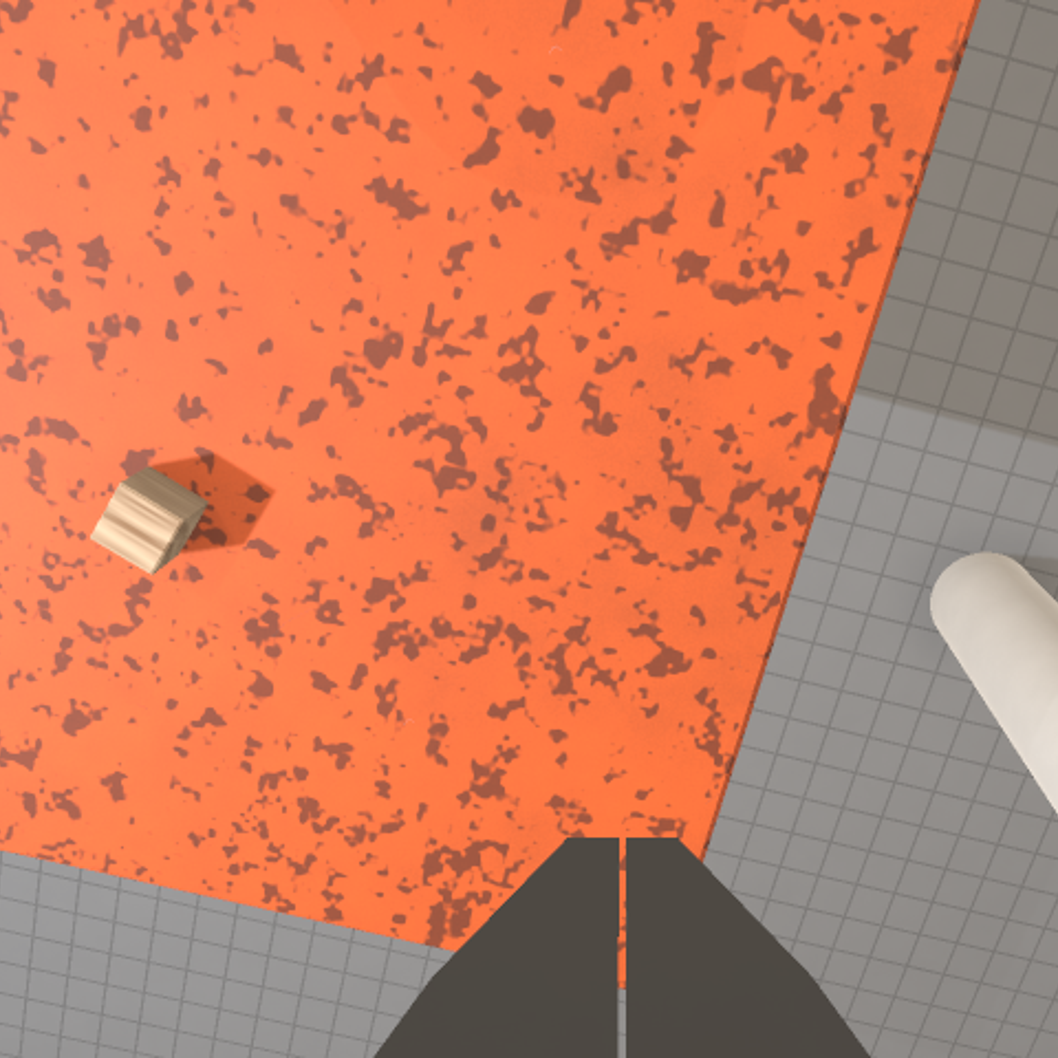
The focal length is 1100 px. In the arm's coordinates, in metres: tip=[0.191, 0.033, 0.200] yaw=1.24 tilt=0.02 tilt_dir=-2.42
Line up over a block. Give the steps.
Block: pixel (148, 519)
Going straight down, the gripper lands at: (636, 499)
Offset right in the image ~ -0.129 m
Offset up in the image ~ -0.002 m
Image right, in the arm's axes = (cos(yaw), sin(yaw)) = (cos(1.24), sin(1.24)) = (0.325, 0.946)
Image up, in the arm's axes = (-sin(yaw), cos(yaw)) = (-0.946, 0.325)
Move = offset right * image right + offset up * image up = -0.129 * (0.325, 0.946) + (-0.002) * (-0.946, 0.325) = (-0.040, -0.123) m
New position = tip + move = (0.191, 0.033) + (-0.040, -0.123) = (0.151, -0.090) m
Length of the move = sqrt((-0.040)**2 + (-0.123)**2) = 0.129 m
Lined up to begin with (within 0.02 m)? 0.129 >= 0.02, so no
